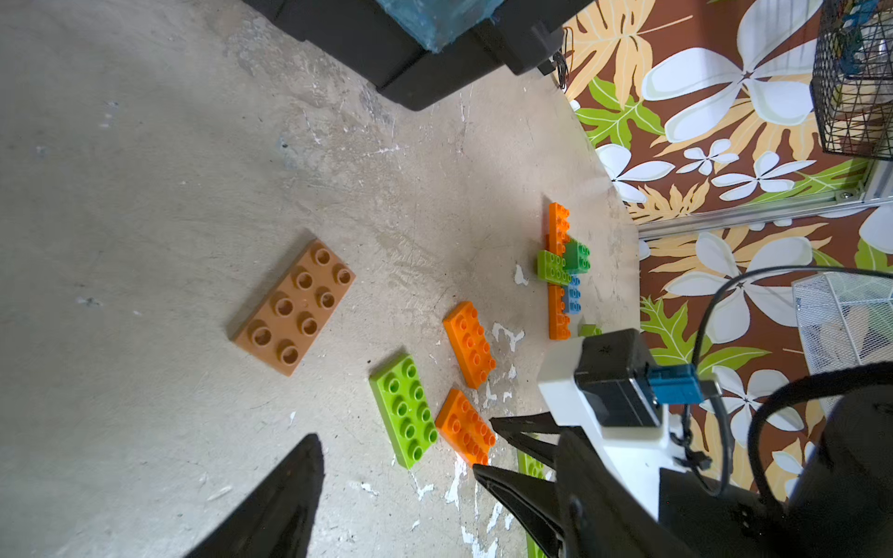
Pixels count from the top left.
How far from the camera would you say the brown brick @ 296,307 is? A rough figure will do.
Estimated at 16cm.
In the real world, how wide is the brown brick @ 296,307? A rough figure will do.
It measures about 3cm.
